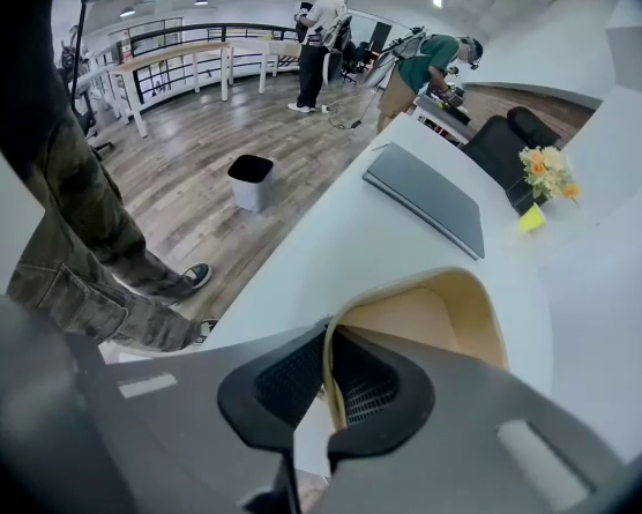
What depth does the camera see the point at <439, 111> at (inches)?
39.0 inches.
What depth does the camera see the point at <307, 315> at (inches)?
5.3 inches.
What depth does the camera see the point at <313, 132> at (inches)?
63.9 inches.
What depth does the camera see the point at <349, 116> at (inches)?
80.8 inches.
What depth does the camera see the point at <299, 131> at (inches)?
62.1 inches.
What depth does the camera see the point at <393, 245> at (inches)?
7.2 inches.
